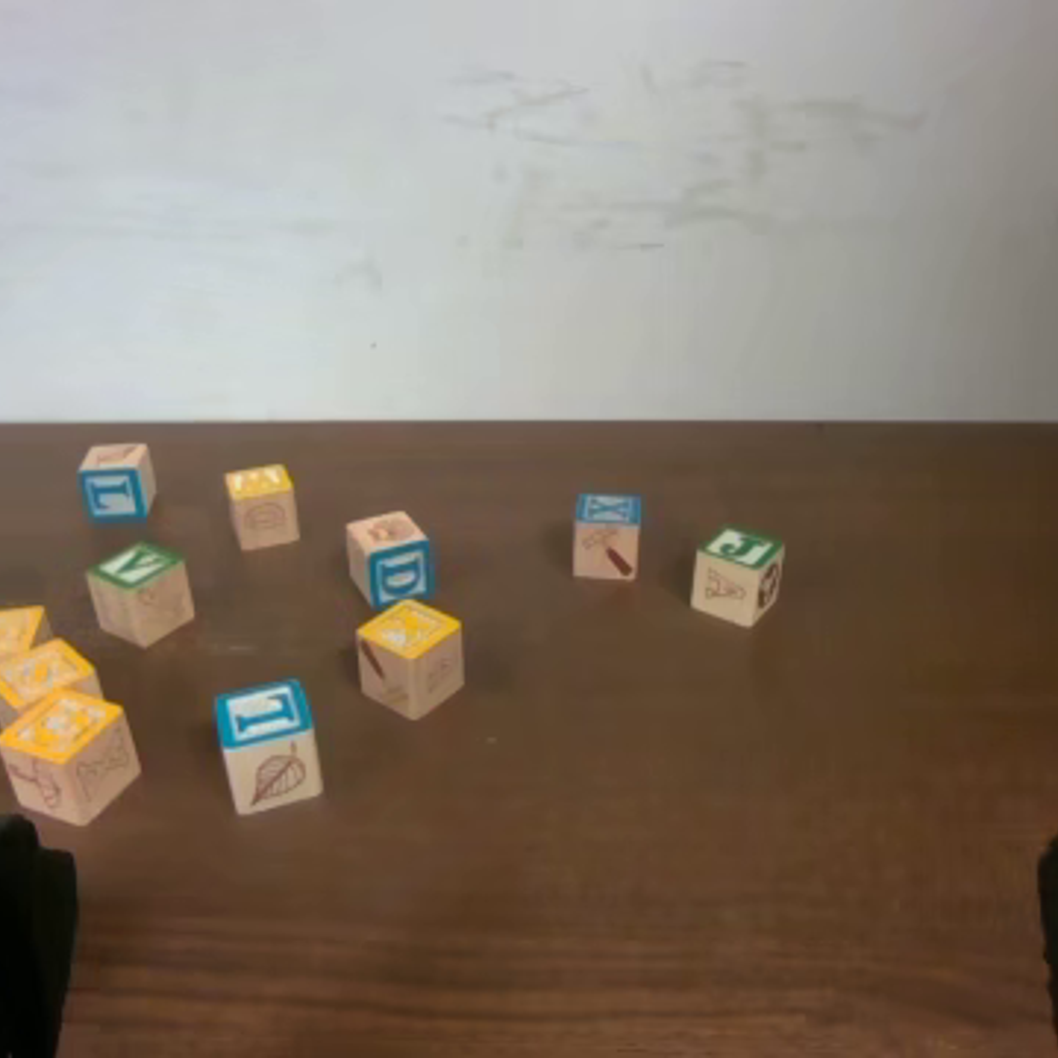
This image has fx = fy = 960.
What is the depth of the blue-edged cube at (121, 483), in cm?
48.0
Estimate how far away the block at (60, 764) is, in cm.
31.0
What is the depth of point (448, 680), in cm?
38.0
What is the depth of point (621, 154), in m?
0.546
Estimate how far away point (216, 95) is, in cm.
53.0
